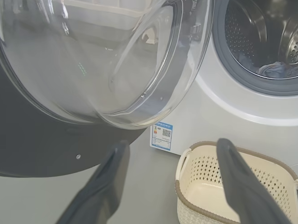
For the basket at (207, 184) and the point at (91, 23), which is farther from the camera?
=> The basket at (207, 184)
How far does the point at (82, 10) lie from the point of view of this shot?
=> 22.9 cm
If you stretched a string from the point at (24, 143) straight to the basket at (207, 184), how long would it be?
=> 50.8 cm
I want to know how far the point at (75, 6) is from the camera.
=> 22.2 cm
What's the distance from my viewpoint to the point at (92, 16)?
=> 23.8 cm
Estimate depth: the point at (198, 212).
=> 40.9 cm
